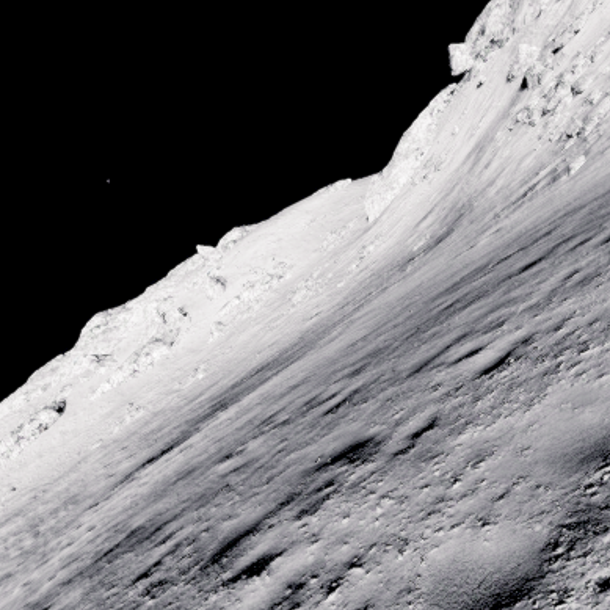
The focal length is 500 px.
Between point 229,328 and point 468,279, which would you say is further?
point 229,328

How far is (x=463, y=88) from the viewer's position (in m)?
53.8

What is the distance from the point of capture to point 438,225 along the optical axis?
117ft

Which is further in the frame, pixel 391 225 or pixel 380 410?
pixel 391 225

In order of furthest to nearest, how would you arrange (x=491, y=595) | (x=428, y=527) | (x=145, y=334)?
(x=145, y=334) → (x=428, y=527) → (x=491, y=595)

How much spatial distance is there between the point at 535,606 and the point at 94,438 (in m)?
57.3

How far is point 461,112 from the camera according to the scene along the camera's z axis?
1965 inches

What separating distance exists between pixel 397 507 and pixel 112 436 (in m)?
51.9

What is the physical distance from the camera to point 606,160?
689 inches

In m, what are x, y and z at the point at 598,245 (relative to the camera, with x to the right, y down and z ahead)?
(5.12, -1.04, 8.31)

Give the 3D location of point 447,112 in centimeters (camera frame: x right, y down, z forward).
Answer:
(1556, -2030, 5508)

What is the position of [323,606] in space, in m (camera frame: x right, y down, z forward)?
(0.14, 2.24, 3.49)

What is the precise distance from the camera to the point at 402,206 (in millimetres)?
49770

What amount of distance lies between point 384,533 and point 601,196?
12.2 metres

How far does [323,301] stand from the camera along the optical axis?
4388 centimetres

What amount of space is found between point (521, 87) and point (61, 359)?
248 ft

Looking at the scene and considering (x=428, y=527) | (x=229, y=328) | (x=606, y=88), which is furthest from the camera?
(x=229, y=328)

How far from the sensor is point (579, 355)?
4.78m

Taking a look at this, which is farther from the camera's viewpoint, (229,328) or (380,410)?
(229,328)

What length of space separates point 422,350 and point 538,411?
16.6ft

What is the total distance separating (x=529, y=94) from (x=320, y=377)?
104 feet

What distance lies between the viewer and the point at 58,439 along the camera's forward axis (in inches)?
2323

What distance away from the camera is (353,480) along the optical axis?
5.37 meters
